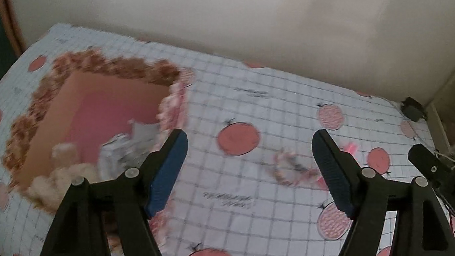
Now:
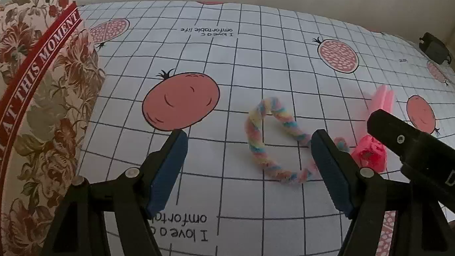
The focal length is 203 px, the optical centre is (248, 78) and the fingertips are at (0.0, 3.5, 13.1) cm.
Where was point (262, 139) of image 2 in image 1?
[280, 164]
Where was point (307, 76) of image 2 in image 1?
[307, 131]
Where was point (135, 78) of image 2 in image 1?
[210, 121]
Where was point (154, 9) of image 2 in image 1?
[213, 65]
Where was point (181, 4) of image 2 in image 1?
[232, 64]
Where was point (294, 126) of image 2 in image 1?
[296, 160]
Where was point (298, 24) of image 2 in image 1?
[309, 91]
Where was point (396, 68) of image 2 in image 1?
[370, 127]
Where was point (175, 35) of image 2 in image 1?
[231, 92]
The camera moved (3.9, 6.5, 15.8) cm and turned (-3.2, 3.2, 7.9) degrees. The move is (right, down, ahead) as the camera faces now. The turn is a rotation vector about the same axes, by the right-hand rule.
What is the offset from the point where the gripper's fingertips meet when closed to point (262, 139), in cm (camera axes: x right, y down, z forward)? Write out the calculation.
Same point in image 1: (280, 164)
Lens distortion: too large to triangulate
Depth by eye ≈ 15.4 cm
Right of the camera ≈ 1.2 cm
Down from the camera ≈ 4.7 cm
From the fingertips = (right, down, depth) - fingertips = (1.2, 4.7, 15.4) - (0.0, 3.5, 13.1) = (1.2, 1.2, 2.3) cm
Would closing now pinch that exact spot? no
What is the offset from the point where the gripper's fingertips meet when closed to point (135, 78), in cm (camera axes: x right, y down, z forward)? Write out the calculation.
Same point in image 1: (210, 121)
Lens distortion: too large to triangulate
Depth by eye ≈ 18.1 cm
Right of the camera ≈ -11.3 cm
Down from the camera ≈ -0.1 cm
From the fingertips = (right, down, depth) - fingertips = (-11.3, -0.1, 18.1) - (0.0, 3.5, 13.1) = (-11.3, -3.6, 5.0) cm
Would closing now pinch that exact spot? no
